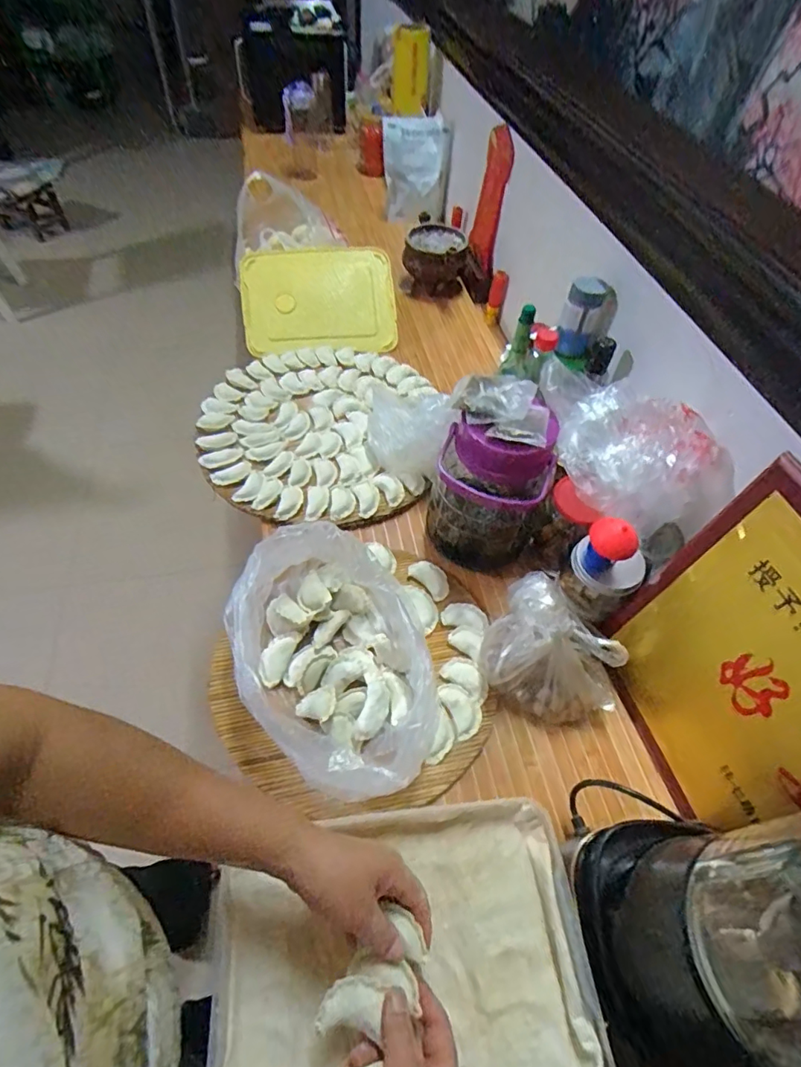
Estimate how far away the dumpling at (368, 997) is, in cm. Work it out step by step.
Opposite edges: (318, 1010), (421, 1010)
Real span ≈ 7.7 cm
Span in pixels = 421 − 318 = 103 px
Focal length ≈ 520 px
Depth = focal length × real span ÷ span in pixels = 520 × 7.7 ÷ 103 = 38.9 cm
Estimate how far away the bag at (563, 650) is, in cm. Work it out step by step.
Opposite edges: (507, 597), (614, 705)
Real span ≈ 18.5 cm
Span in pixels = √((614 − 507)² + (705 − 597)²) = 152 px
Depth = focal length × real span ÷ span in pixels = 520 × 18.5 ÷ 152 = 63.3 cm
